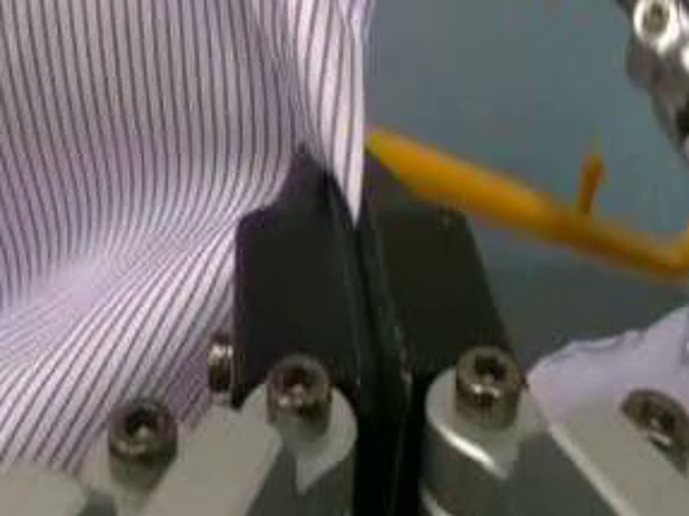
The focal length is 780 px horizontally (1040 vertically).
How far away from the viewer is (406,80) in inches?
25.38

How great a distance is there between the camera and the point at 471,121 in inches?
26.77

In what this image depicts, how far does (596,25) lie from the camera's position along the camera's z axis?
68.5 centimetres

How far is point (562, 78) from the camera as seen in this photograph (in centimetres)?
69.4

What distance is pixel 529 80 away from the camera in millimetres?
685

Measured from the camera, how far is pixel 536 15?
66.7 cm
